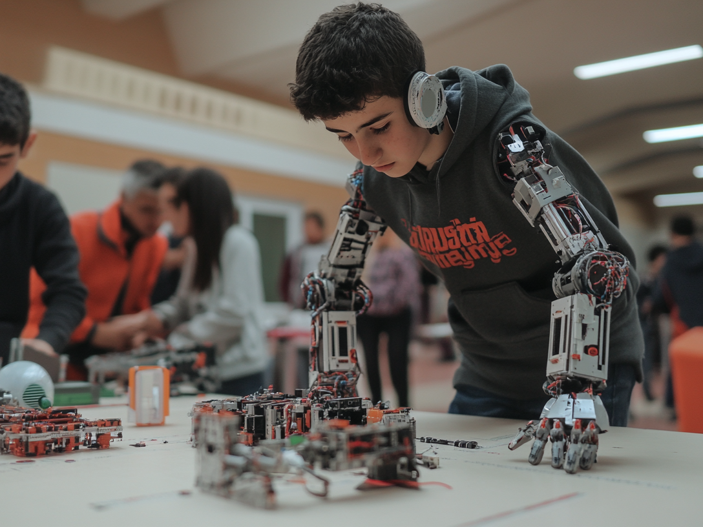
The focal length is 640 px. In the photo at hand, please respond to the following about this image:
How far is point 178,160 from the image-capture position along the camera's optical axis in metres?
7.62

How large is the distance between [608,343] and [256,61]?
706cm

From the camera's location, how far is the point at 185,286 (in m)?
3.08

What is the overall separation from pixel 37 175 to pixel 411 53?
591cm

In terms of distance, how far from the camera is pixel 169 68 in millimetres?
7936

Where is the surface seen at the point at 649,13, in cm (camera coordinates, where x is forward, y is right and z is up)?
(587, 273, 229)

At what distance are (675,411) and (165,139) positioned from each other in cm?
584

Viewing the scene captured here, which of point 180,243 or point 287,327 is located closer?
point 180,243

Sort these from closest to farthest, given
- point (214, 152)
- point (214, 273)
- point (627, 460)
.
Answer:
point (627, 460) → point (214, 273) → point (214, 152)

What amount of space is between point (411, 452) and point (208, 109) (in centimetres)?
749

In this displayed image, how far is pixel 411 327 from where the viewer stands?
5073mm

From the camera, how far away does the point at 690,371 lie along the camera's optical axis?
3254 mm

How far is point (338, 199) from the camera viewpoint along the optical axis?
971 cm

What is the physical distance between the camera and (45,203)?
220cm

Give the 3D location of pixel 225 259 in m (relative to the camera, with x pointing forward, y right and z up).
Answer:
(2.87, -0.56, 0.02)

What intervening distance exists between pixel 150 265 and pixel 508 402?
2115 millimetres

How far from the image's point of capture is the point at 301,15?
6111mm

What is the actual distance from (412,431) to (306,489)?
7.4 inches

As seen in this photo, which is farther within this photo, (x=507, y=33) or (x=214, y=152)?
(x=214, y=152)

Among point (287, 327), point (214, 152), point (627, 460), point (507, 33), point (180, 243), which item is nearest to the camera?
point (627, 460)

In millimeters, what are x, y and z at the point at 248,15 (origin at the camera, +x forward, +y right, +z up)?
(6974, -1116, 2685)

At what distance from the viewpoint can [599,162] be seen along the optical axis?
11.7 m

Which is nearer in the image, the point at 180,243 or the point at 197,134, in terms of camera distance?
the point at 180,243
